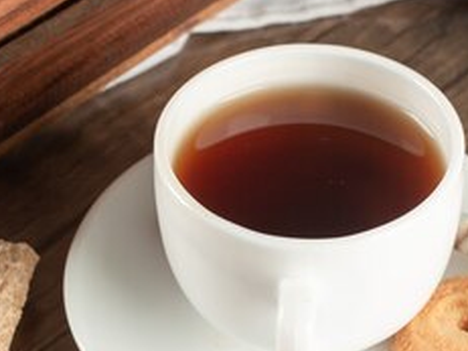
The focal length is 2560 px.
Prompt: how long the tea cup rim @ (280, 53) in real life
Report lengths in cm.
Response: 8.9 centimetres

